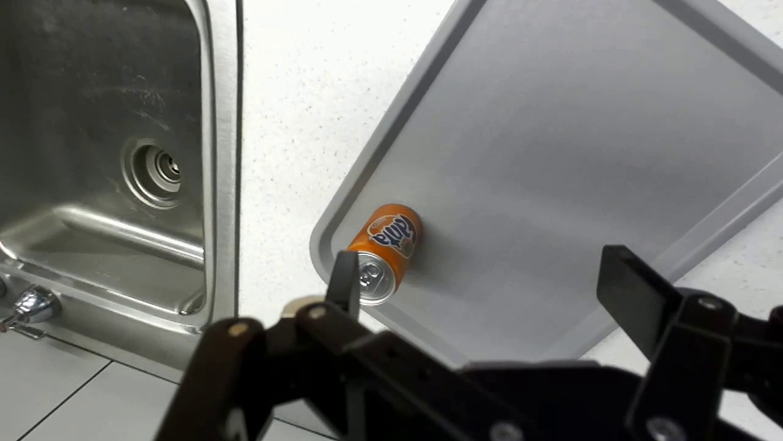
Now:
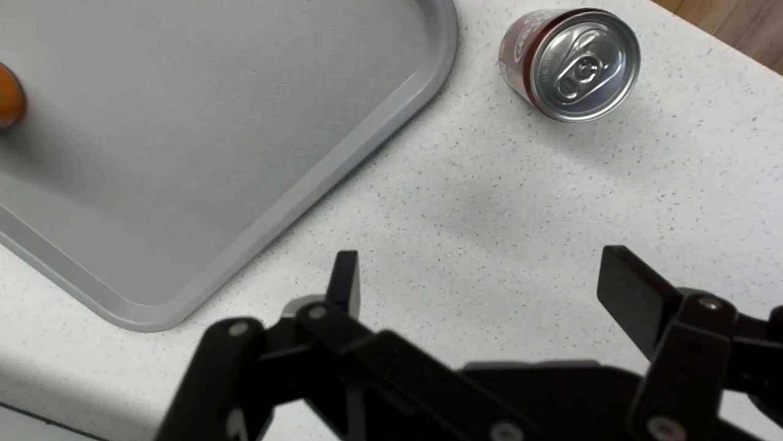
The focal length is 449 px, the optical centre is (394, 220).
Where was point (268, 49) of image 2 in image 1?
[615, 186]
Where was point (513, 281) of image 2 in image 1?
out of view
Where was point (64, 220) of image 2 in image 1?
[433, 333]
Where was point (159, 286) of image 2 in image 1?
hidden
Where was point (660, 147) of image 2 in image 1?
out of view
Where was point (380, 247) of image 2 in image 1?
hidden
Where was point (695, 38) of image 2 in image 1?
out of view
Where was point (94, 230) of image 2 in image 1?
[456, 338]
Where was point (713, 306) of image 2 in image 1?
on the gripper
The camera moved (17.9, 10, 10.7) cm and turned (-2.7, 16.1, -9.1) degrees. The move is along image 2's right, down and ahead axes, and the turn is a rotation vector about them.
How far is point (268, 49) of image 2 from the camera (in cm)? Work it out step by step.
In image 1: (615, 186)
Lens distortion: small
With the camera's turn undone = (615, 186) rotated by (2.7, -16.1, 9.1) degrees = (479, 192)
Disparity in x = 479 - 268 = 211 px
Pixels from centre = 479 - 394 = 85 px
Depth = (focal length · move right - pixels from centre · move ahead) / disparity = (449 · 17.9 - 85 · 10.7) / 211 = (8037.1 - 909.5) / 211 = 7127.6 / 211 = 33.8 cm
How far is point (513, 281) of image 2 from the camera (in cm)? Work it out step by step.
In image 1: out of view, so can't triangulate
Depth ≈ 39.0 cm
